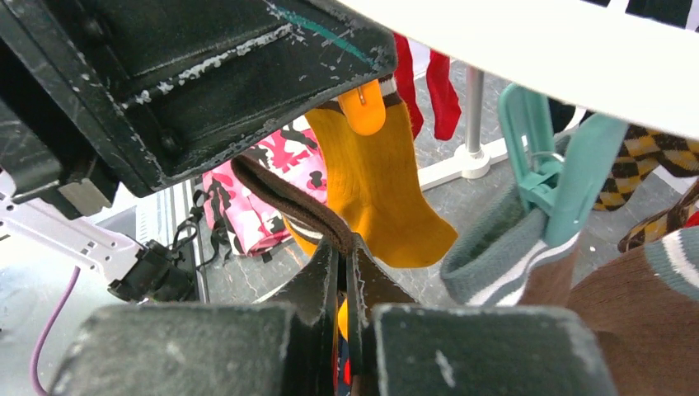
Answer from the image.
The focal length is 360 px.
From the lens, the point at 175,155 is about 0.099 m away.
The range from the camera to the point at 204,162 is 0.099 m.
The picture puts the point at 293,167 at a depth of 0.660 m.
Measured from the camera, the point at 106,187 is 0.085 m away.
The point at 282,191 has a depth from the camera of 0.129 m.
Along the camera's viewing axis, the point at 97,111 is 0.077 m out.
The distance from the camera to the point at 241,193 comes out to 0.645 m.
